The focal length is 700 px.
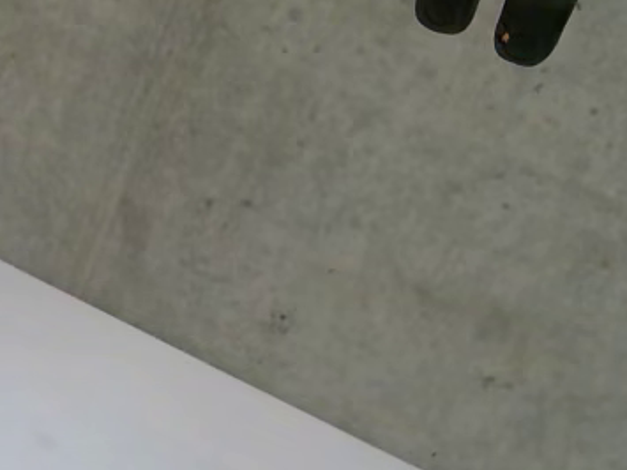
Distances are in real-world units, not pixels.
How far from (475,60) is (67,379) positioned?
45.2 cm

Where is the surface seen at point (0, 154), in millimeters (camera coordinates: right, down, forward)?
(-340, -87, 723)

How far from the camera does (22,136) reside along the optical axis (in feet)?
2.350

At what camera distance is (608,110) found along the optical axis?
632 millimetres

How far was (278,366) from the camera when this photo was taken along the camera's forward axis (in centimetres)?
70.7

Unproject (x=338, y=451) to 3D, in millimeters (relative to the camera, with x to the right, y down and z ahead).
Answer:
(21, 198, 650)

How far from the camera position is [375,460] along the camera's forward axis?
2.192 ft

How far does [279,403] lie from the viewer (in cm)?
69.8

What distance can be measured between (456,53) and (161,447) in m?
0.425

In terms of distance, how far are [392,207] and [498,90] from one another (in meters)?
0.141

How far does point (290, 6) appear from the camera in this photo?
0.660 meters

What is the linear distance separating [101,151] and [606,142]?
0.480 m

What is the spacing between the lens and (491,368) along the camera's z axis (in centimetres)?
67.7

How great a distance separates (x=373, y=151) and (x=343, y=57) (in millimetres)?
93

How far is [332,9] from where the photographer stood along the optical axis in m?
0.655

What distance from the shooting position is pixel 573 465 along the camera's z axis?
2.218 ft

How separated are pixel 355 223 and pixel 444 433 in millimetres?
219

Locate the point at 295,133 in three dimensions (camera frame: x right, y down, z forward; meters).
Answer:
(-0.018, -0.098, 0.675)
